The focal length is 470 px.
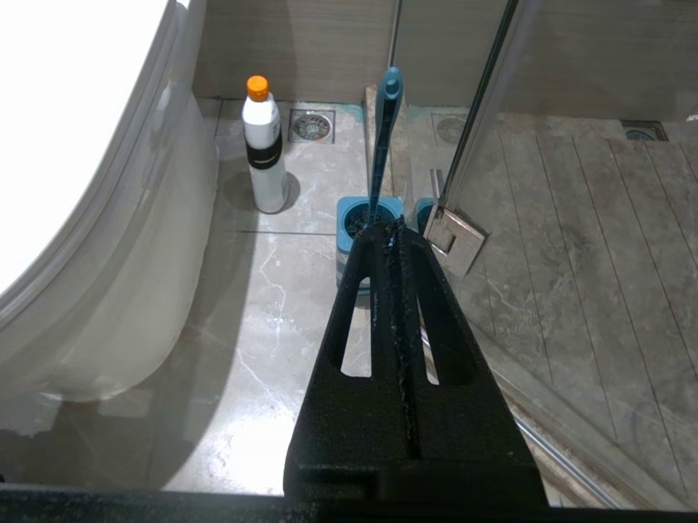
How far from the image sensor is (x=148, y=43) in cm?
48.7

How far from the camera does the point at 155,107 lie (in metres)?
0.462

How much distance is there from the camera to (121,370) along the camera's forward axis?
62.2 cm

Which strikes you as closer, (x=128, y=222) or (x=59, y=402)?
(x=128, y=222)

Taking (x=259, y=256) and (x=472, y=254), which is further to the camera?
(x=259, y=256)

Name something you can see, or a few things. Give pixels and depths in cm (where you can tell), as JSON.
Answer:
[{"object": "orange cap", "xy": [258, 88], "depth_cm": 65.2}, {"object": "brush", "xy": [384, 138]}]

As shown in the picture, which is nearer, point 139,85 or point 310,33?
point 139,85

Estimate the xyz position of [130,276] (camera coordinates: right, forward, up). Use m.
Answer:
(-0.256, 0.540, -0.017)

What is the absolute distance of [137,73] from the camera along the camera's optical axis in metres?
0.464

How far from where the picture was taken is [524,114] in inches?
14.02

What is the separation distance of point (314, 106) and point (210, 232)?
1.191ft

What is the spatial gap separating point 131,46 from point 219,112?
1.558 feet

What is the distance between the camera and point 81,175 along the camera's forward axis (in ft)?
1.290

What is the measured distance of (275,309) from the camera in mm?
759

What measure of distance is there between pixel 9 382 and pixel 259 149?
44.9 centimetres

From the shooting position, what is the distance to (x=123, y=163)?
409 mm

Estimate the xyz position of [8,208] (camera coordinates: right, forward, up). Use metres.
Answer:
(-0.279, 0.374, 0.043)

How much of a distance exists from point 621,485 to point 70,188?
724 millimetres
